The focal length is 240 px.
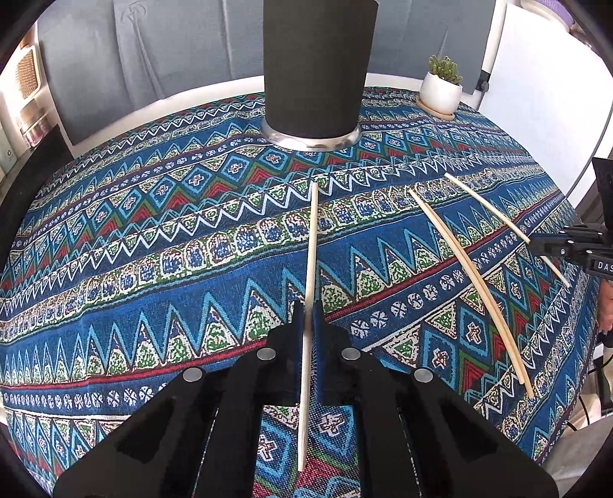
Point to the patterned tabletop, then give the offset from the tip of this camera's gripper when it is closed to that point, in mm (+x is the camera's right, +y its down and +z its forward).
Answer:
(153, 268), offset (-105, -21, 9)

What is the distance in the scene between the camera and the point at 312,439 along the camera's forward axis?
0.300 ft

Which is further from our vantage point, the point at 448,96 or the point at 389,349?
the point at 448,96

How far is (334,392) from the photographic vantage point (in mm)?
66

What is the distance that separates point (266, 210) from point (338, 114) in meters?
0.12

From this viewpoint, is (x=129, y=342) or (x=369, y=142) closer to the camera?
(x=129, y=342)

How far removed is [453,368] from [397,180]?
16.6 cm

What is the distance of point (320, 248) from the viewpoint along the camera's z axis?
0.16 meters

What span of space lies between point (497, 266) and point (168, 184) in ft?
1.00

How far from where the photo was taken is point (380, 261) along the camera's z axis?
0.15m

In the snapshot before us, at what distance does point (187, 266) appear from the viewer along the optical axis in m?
0.14

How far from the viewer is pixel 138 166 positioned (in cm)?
21.0

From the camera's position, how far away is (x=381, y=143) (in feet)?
0.80

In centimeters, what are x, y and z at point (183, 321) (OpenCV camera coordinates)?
(-7.3, 4.3, 12.3)

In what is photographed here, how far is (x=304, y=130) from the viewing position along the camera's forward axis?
21.2 cm

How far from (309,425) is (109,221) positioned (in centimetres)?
22.7

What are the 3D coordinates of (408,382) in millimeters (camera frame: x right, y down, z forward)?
(36, 46, 67)

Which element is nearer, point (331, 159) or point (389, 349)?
point (389, 349)
